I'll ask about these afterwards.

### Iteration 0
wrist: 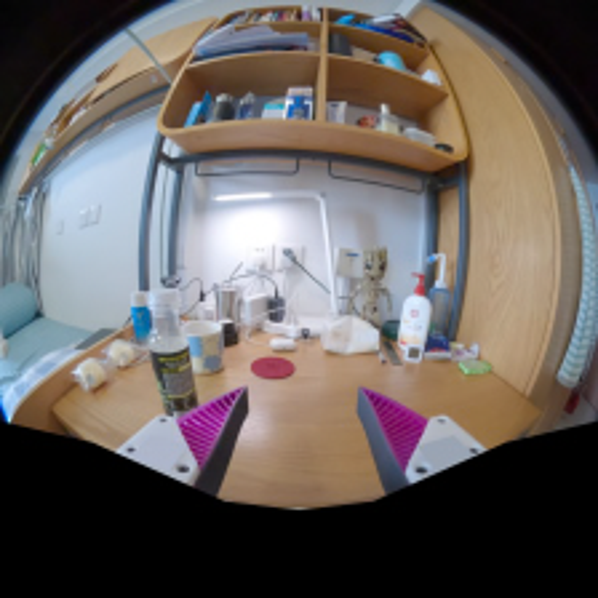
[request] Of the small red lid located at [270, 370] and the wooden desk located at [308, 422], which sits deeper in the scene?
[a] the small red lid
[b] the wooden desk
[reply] a
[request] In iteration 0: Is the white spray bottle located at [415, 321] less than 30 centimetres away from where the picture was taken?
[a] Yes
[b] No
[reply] b

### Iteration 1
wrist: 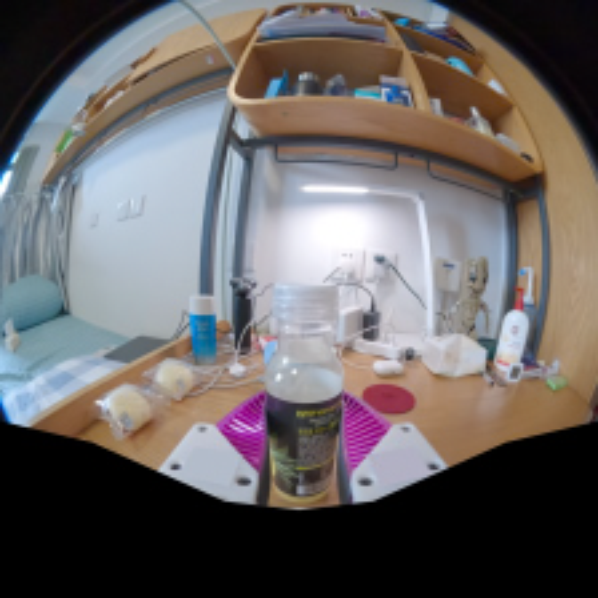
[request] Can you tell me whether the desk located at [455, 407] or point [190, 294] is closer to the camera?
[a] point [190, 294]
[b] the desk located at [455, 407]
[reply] b
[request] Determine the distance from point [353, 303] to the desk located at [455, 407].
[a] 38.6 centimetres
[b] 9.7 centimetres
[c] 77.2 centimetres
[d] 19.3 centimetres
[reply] a
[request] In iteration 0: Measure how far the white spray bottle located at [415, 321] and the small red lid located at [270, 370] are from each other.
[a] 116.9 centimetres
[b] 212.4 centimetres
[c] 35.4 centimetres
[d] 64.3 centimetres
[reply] c
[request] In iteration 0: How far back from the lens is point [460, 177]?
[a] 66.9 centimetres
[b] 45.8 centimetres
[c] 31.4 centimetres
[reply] b
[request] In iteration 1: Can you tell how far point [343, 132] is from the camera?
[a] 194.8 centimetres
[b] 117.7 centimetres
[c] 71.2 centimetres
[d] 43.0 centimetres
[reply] d
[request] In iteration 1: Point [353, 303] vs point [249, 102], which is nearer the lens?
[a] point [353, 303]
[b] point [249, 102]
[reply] b
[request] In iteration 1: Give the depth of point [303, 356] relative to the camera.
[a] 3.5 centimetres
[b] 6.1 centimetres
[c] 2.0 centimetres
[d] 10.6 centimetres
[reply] d
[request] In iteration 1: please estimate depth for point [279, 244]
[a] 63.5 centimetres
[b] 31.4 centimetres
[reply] a
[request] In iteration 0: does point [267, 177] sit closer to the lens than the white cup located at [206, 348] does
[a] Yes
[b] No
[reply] b
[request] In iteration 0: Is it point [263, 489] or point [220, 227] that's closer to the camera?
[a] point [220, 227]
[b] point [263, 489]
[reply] b
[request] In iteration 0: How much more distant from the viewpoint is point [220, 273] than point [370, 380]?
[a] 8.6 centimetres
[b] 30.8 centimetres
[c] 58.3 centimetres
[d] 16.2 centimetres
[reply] b
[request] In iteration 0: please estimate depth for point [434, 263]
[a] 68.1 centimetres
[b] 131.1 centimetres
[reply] a
